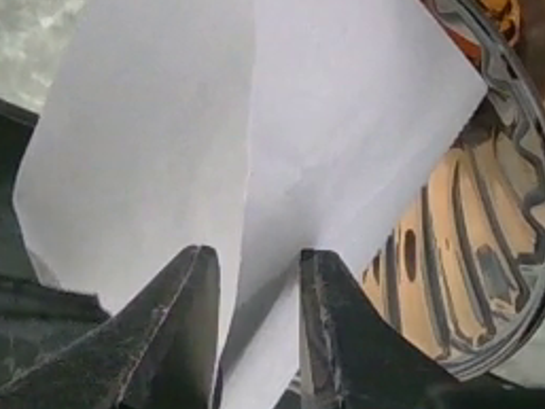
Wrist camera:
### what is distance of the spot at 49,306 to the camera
Around 144 mm.

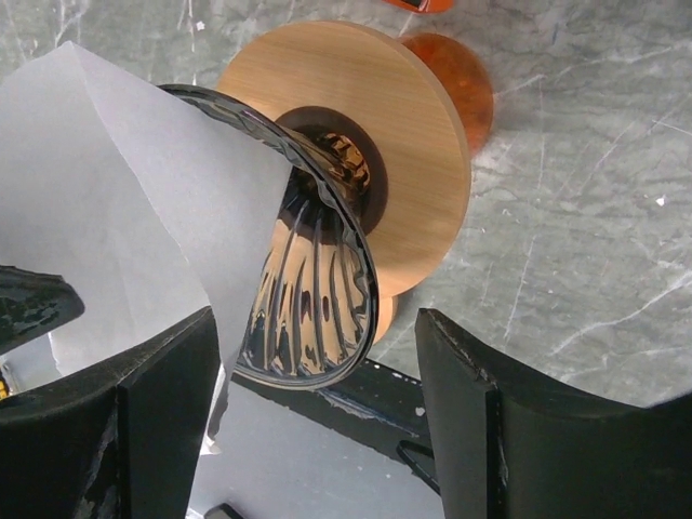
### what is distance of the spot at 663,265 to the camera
Around 288 mm.

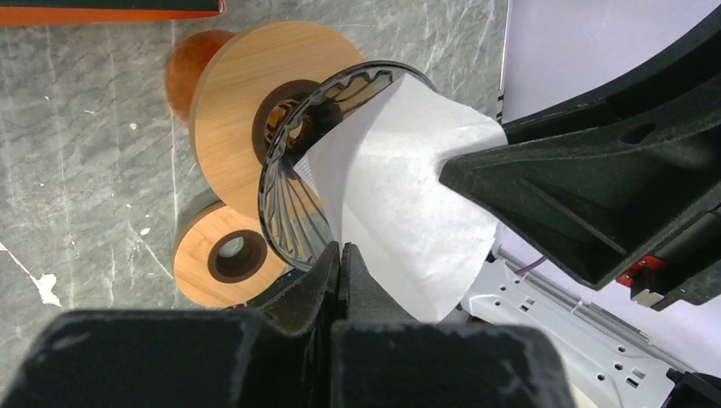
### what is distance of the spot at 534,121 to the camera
Around 158 mm.

